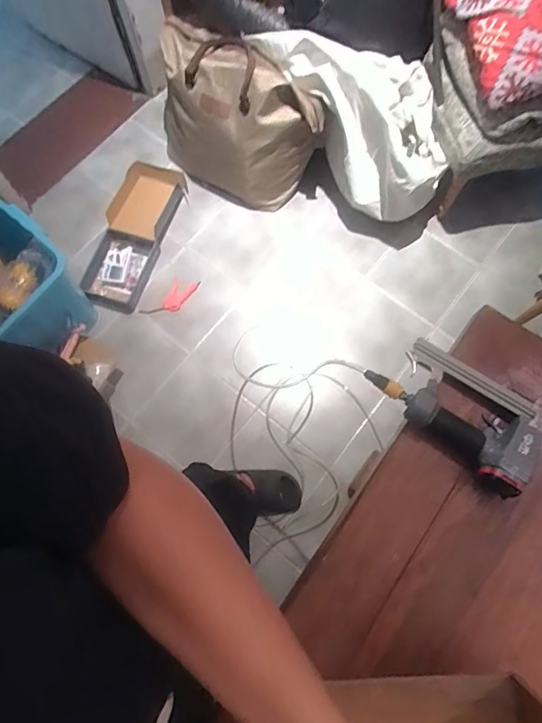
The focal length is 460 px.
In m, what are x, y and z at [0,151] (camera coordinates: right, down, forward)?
(-1.053, -0.817, 1.779)

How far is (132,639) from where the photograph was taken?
1.194 feet

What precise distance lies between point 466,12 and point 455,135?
301 millimetres

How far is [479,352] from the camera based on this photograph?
2.526 ft

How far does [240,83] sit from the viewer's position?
136.9 centimetres

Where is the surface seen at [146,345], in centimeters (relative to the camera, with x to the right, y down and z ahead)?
(-42.6, -5.3, 156.1)

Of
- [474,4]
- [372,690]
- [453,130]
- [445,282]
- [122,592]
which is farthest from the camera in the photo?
[445,282]

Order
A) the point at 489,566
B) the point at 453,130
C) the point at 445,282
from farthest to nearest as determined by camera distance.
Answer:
the point at 445,282 → the point at 453,130 → the point at 489,566

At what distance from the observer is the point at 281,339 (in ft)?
5.132

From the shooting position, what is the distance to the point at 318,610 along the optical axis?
25.81 inches

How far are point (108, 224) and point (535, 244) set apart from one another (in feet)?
5.000

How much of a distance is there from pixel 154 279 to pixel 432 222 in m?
1.020

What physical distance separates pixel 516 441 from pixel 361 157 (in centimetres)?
111.4

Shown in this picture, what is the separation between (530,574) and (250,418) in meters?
0.962

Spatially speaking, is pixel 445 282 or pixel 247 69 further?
pixel 445 282

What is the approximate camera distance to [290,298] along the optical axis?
5.238ft

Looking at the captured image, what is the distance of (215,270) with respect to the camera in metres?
1.629

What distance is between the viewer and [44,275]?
1.276 metres

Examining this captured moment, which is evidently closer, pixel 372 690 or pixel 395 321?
pixel 372 690

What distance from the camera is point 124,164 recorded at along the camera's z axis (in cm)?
183.0

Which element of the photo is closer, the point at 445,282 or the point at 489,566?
the point at 489,566

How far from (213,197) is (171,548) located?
1573 mm

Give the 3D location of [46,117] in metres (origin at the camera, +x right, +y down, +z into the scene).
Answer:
(-0.840, -0.914, 1.713)
